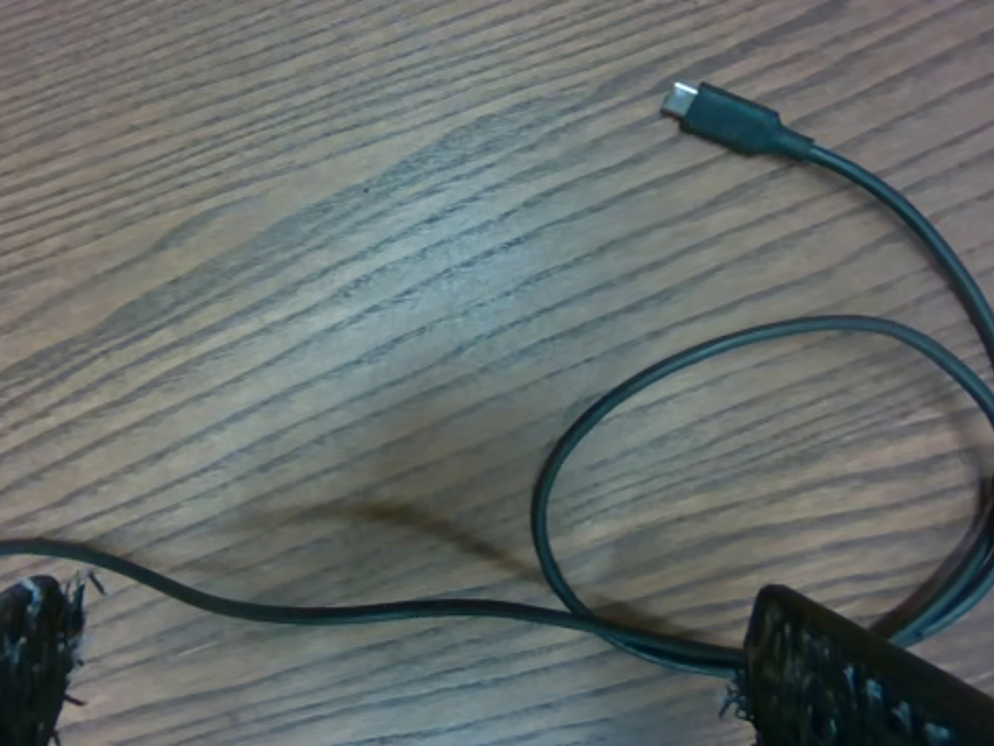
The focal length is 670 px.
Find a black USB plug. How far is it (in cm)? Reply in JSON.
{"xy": [729, 121], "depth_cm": 18.5}
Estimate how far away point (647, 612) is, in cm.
18.5
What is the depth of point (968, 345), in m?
0.19
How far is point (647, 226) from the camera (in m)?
0.19
